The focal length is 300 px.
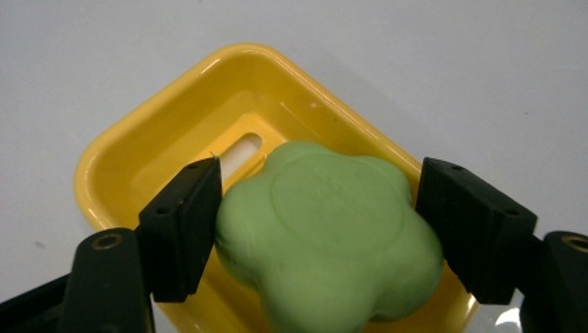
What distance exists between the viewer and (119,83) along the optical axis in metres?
0.157

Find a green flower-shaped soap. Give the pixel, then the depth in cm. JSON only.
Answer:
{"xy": [326, 229], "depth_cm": 7.4}

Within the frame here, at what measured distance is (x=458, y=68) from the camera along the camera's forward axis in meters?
0.170

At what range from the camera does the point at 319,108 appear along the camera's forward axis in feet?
0.392

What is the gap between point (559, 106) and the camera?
0.163 meters

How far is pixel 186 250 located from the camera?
2.71 inches

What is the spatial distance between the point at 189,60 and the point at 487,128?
0.535 ft

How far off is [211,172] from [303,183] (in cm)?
2.6

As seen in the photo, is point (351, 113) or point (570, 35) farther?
point (570, 35)

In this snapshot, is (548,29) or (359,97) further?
(548,29)

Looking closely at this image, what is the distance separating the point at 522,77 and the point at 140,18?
0.729ft

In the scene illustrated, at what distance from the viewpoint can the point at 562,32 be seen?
0.602 ft

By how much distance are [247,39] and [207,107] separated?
63mm

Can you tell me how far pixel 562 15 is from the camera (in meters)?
0.188

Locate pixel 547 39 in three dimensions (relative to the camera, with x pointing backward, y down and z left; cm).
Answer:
(-18.1, -7.7, -15.4)

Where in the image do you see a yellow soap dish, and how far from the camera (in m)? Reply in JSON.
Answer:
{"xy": [172, 146], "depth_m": 0.128}

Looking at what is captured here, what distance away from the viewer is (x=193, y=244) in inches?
2.83

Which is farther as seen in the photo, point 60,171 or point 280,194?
point 60,171

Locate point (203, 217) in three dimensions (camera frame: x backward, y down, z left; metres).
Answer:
(-0.078, 0.013, 0.023)
